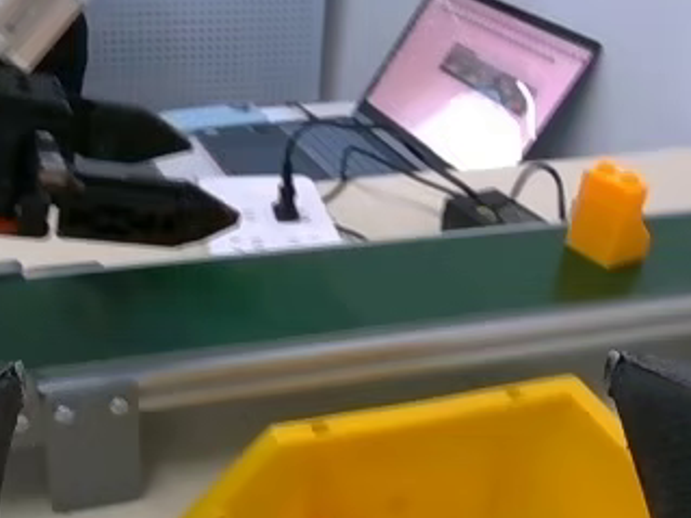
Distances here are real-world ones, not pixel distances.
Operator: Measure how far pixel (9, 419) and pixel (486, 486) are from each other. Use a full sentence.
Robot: The distance from pixel (9, 419) to pixel (486, 486) is 29.9 cm.
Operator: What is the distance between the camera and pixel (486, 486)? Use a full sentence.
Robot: Measured from the camera, pixel (486, 486) is 36.5 cm away.
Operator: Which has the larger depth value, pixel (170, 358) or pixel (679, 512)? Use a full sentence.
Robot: Given pixel (170, 358) and pixel (679, 512), the farther one from the lens is pixel (170, 358).
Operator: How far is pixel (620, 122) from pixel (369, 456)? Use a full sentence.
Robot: Taking depth into account, pixel (620, 122) and pixel (369, 456) are 72.9 cm apart.
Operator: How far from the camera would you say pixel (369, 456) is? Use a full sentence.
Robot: In this image, the depth of pixel (369, 456) is roughly 33.0 cm.
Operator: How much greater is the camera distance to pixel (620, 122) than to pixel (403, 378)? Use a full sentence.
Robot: Relative to pixel (403, 378), pixel (620, 122) is further back by 52.2 cm.
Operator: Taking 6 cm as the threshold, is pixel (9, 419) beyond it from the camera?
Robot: Yep.
